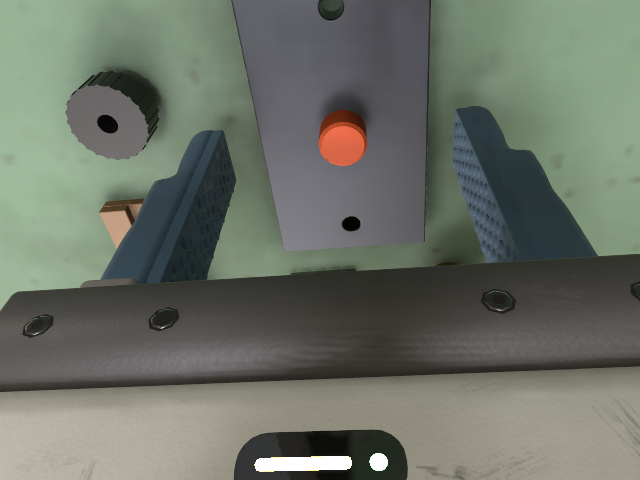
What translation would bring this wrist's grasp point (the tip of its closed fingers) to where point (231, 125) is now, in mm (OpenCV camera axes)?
(-39, -11, 17)

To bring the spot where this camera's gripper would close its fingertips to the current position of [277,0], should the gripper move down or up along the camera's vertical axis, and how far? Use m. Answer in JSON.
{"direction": "up", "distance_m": 0.039}

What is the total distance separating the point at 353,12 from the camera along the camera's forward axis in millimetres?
143

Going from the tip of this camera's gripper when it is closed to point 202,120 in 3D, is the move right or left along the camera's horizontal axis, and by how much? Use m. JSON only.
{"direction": "left", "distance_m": 0.049}

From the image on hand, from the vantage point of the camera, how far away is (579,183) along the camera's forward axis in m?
0.189

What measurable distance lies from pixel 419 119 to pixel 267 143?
5.3 centimetres

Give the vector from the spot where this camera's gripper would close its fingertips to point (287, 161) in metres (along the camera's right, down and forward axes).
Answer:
(-0.018, 0.003, 0.015)

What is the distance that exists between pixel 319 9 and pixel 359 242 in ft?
0.294

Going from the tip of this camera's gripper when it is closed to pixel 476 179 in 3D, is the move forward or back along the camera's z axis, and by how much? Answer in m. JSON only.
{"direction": "back", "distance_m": 0.032}

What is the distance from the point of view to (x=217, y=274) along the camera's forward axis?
0.226 meters

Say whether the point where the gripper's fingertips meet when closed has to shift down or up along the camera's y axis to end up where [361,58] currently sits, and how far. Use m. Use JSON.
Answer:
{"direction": "up", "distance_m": 0.026}

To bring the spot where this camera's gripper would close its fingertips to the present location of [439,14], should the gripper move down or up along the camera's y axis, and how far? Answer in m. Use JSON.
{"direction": "up", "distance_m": 0.040}

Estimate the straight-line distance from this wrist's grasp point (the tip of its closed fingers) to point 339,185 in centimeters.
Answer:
2.3

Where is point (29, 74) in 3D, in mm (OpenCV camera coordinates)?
(-101, -57, 168)

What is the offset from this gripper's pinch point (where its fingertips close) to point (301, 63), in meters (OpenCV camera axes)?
(-0.012, -0.025, -0.008)

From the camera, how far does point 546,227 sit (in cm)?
10.1

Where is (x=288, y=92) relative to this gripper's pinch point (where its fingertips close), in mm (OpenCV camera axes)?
(-17, -17, -2)

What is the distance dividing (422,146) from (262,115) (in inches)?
2.22

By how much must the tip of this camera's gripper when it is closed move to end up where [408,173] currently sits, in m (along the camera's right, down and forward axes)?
(0.026, 0.007, 0.016)

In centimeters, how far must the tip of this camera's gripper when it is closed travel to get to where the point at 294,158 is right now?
2.1
